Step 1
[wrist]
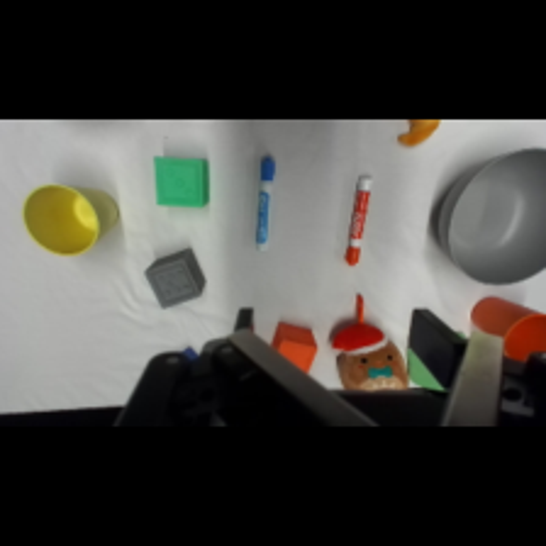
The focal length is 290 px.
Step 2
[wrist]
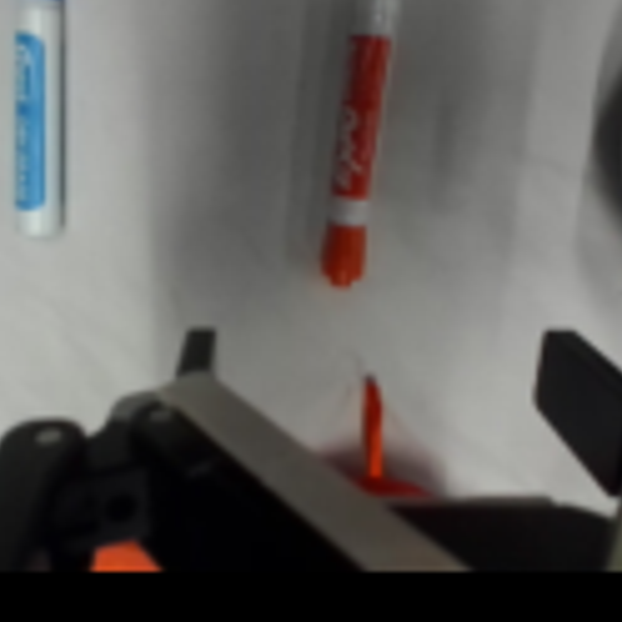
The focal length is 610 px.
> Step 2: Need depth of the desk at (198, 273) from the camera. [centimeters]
It's roughly 27.5 centimeters from the lens.
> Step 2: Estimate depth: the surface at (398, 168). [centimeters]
27.2 centimeters from the camera.
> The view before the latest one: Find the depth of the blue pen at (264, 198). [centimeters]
Maybe 39.9 centimeters.
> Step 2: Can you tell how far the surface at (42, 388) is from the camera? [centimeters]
The camera is 28.3 centimeters from the surface at (42, 388).
